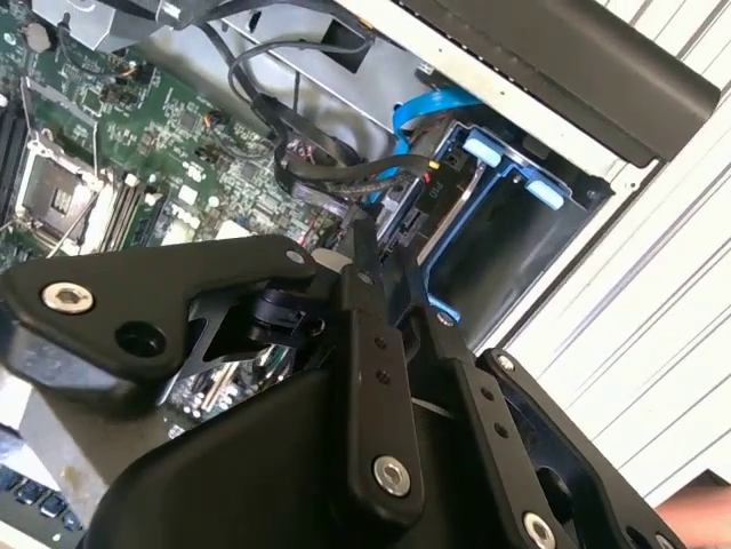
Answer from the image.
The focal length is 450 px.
Operator: How far back from the lens is the spot at pixel x=80, y=160 (meters)? Tell me briefly.
Robot: I'd estimate 0.359 m.
Operator: How far back from the lens is the spot at pixel x=218, y=435 (meters)? Tell me briefly.
Robot: I'd estimate 0.067 m.
Operator: How far back from the lens is the spot at pixel x=649, y=378 (meters)? Tell me briefly.
Robot: I'd estimate 0.373 m.
Operator: How far back from the lens is the spot at pixel x=637, y=350 (meters)? Tell me briefly.
Robot: I'd estimate 0.367 m.
Operator: How far back from the lens is the spot at pixel x=62, y=512 (meters)? Tell me briefly.
Robot: I'd estimate 0.347 m.
Operator: How far back from the lens is the spot at pixel x=444, y=345 (meters)? Tell me briefly.
Robot: I'd estimate 0.112 m.
